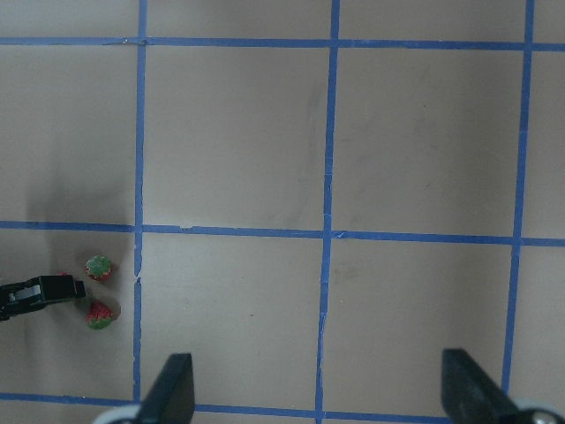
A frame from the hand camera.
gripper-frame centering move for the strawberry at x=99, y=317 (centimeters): left: 25 and down: 11
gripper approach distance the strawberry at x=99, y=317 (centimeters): 35
